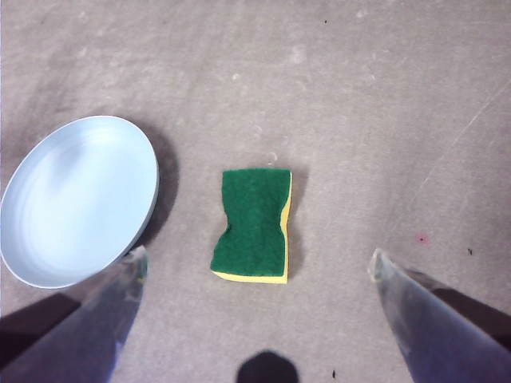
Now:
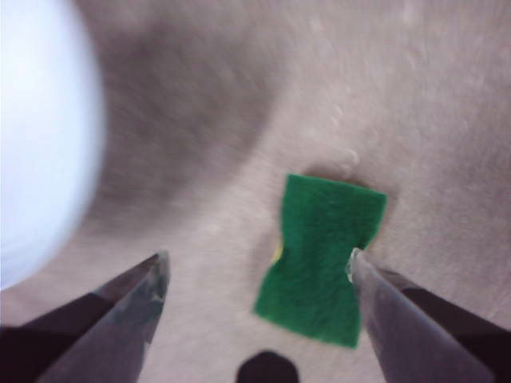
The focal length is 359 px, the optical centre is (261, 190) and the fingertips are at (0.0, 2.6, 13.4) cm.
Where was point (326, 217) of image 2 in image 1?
[250, 192]
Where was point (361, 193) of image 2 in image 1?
[271, 171]
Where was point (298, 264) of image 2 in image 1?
[236, 228]
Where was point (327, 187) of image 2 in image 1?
[248, 172]
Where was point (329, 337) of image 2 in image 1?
[263, 271]
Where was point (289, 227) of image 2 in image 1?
[228, 206]
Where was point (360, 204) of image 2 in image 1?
[272, 179]
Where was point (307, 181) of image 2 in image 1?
[235, 172]
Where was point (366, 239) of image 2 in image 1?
[280, 202]
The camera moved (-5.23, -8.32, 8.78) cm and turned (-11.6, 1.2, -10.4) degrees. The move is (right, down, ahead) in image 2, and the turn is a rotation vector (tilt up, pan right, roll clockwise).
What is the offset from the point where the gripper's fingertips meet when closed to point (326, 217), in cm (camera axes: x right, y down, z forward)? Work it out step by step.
Same point in image 1: (250, 192)
Lens distortion: small
With the camera's turn undone = (250, 192) rotated by (11.6, -1.2, 10.4) degrees = (249, 116)
Shift in y = 116 - 217 = -101 px
Pixels from centre = 116 - 190 = -74 px
Depth = (focal length * move down - pixels from centre * move ahead) / shift = (359 * (-8.32) - (-74) * 8.78) / (-101) = (-2986.88 - (-649.72)) / (-101) = -2337.16 / (-101) = 23.1 cm
Right of the camera = (x - centre x) * depth / focal length = (326 - 261) * 23.1 / 359 = 4.2 cm
Down from the camera = (y - centre y) * depth / focal length = (217 - 190) * 23.1 / 359 = 1.7 cm
From the fingertips = (right, down, depth) - fingertips = (4.2, 1.7, 23.1) - (0.0, 2.6, 13.4) = (4.2, -0.9, 9.7) cm
Is that point where the fingertips would close? no
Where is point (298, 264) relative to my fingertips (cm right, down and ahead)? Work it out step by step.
Same point in image 1: (236, 228)
Lens distortion: small
With the camera's turn undone = (236, 228) rotated by (11.6, -1.2, 10.4) degrees = (229, 150)
Shift in y = 150 - 264 = -114 px
Pixels from centre = 150 - 190 = -40 px
Depth = (focal length * move down - pixels from centre * move ahead) / shift = (359 * (-8.32) - (-40) * 8.78) / (-114) = (-2986.88 - (-351.2)) / (-114) = -2635.68 / (-114) = 23.1 cm
Right of the camera = (x - centre x) * depth / focal length = (298 - 261) * 23.1 / 359 = 2.4 cm
Down from the camera = (y - centre y) * depth / focal length = (264 - 190) * 23.1 / 359 = 4.8 cm
From the fingertips = (right, down, depth) - fingertips = (2.4, 4.8, 23.1) - (0.0, 2.6, 13.4) = (2.4, 2.2, 9.7) cm
Is that point where the fingertips would close? no
